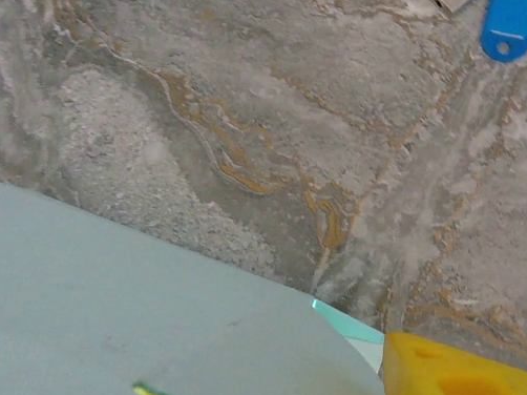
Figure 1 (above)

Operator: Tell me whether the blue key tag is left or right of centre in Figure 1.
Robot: right
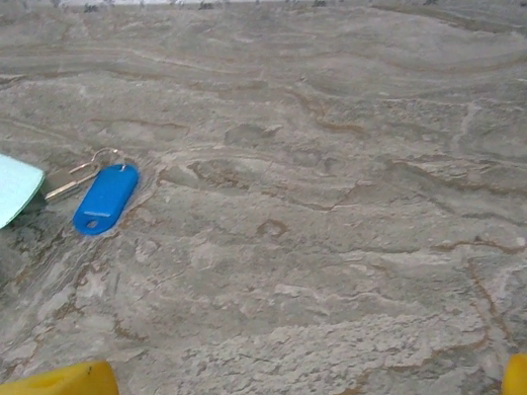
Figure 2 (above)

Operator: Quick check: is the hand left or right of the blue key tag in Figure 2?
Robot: right
